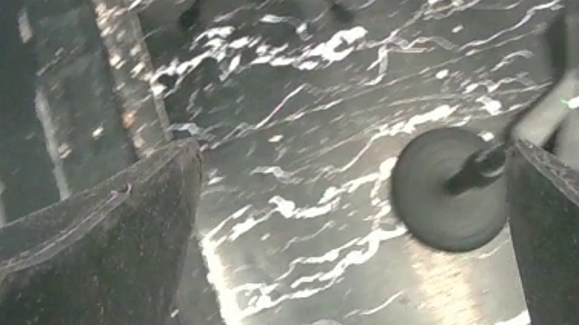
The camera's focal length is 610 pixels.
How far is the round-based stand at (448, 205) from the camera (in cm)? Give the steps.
Actual size ≈ 10.9 cm
Edge pixels: (448, 128), (448, 251)
Apparent size = 251 - 128 = 123 px
Depth = focal length × actual size / apparent size = 610 × 10.9 / 123 = 54.1 cm
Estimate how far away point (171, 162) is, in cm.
12.8
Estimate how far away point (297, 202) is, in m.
0.53
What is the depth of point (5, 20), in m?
0.58
